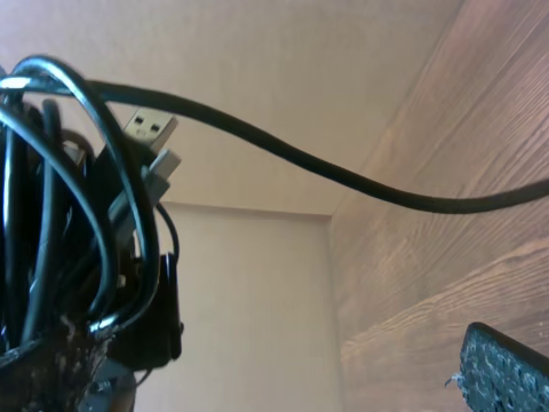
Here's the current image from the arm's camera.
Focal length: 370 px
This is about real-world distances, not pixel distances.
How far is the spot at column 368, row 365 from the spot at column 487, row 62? 64.5cm
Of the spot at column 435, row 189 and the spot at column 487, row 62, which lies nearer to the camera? the spot at column 487, row 62
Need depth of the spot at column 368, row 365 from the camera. 81.9cm
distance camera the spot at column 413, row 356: 63.8cm
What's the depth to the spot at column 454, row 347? 52.5cm
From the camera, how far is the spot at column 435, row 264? 58.3cm
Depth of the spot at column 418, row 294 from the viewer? 63.0cm
